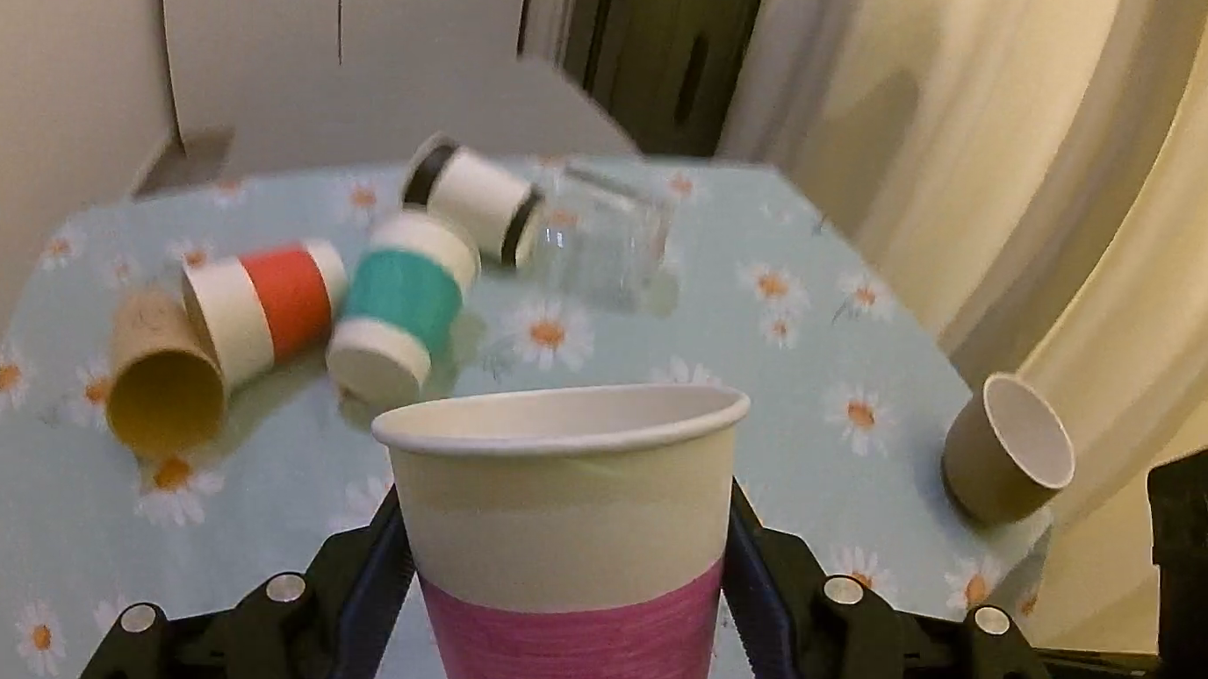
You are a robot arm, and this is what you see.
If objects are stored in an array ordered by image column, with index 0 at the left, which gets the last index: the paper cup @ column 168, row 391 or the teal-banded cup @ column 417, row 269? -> The teal-banded cup
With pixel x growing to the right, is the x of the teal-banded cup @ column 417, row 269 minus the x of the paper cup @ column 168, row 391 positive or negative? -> Positive
